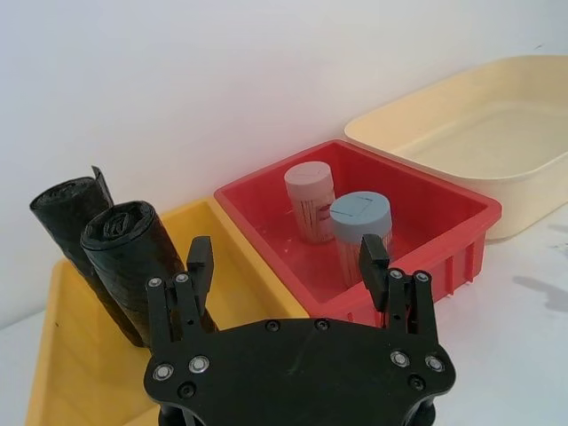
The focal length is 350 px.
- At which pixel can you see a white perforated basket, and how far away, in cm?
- I can't spot any white perforated basket.
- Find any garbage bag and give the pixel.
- <134, 257>
